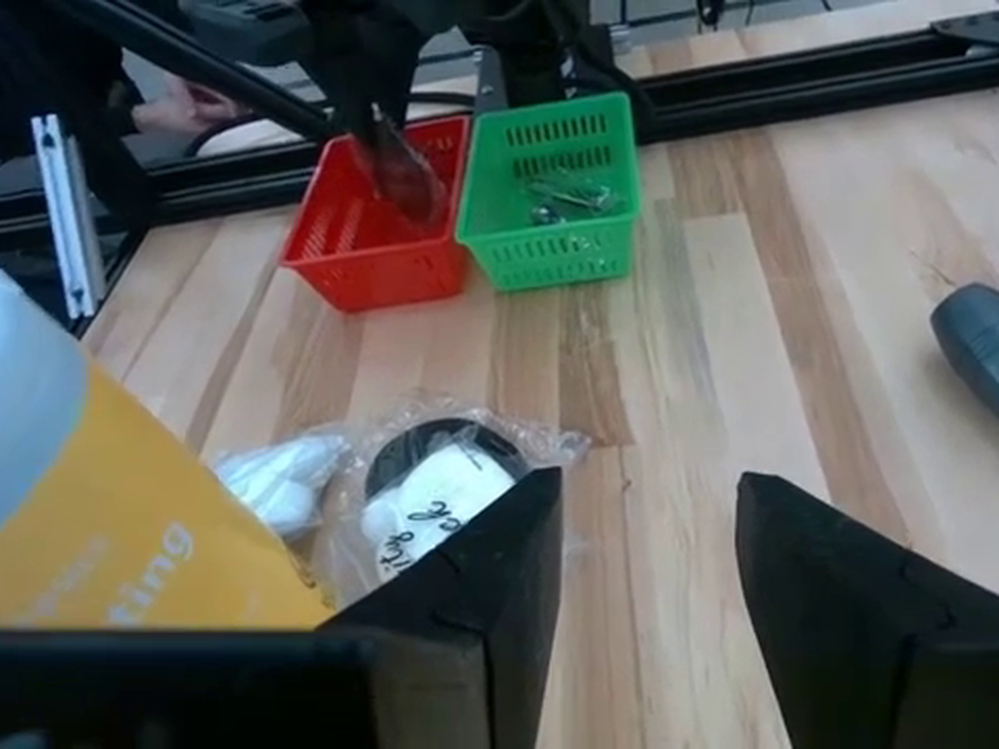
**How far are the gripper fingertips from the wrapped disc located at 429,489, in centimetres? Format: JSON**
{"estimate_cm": 23.1}

